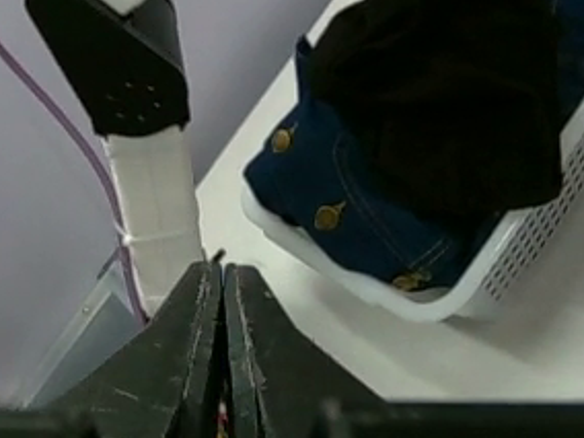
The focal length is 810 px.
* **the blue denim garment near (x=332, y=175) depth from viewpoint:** 58.3 cm
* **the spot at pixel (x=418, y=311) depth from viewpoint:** 55.1 cm
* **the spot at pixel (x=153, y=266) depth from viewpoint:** 62.0 cm
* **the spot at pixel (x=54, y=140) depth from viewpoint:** 88.3 cm
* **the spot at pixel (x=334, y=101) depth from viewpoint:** 59.6 cm
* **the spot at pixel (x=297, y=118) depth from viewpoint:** 61.1 cm
